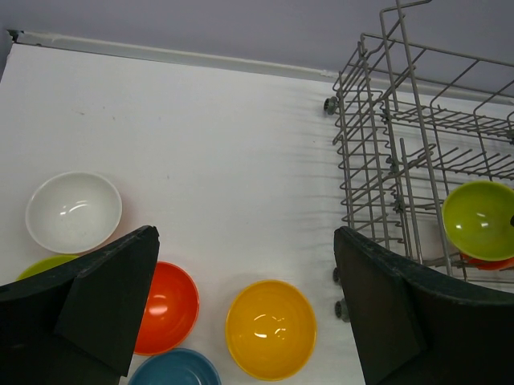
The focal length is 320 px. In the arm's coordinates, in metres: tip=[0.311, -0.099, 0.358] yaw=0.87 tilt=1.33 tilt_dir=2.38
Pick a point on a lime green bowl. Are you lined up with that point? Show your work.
Lime green bowl: at (479, 208)
Going straight down, the gripper lands at: (205, 306)
Error right in the image ≈ 0.369 m
Error up in the image ≈ 0.122 m
Image right, in the arm's axes = (cos(yaw), sin(yaw)) = (cos(0.87), sin(0.87)) = (0.645, 0.764)
Image up, in the arm's axes = (-sin(yaw), cos(yaw)) = (-0.764, 0.645)
Move = error right · image right + error up · image up = 0.369 · (0.645, 0.764) + 0.122 · (-0.764, 0.645) = (0.145, 0.361) m
New position = tip + move = (0.311, -0.099) + (0.145, 0.361) = (0.456, 0.262) m
Length of the move = √(0.145² + 0.361²) = 0.389 m
Lined up (within 0.02 m)? 0.389 ≥ 0.02, so no
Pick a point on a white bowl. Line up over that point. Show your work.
White bowl: at (74, 210)
Going straight down, the gripper lands at: (205, 306)
Error right in the image ≈ -0.197 m
Error up in the image ≈ 0.125 m
Image right, in the arm's axes = (cos(yaw), sin(yaw)) = (cos(0.87), sin(0.87)) = (0.645, 0.764)
Image up, in the arm's axes = (-sin(yaw), cos(yaw)) = (-0.764, 0.645)
Move = error right · image right + error up · image up = -0.197 · (0.645, 0.764) + 0.125 · (-0.764, 0.645) = (-0.223, -0.070) m
New position = tip + move = (0.311, -0.099) + (-0.223, -0.070) = (0.088, -0.169) m
Length of the move = √((-0.223)² + (-0.070)²) = 0.234 m
Already lined up (within 0.02 m)? 0.234 ≥ 0.02, so no
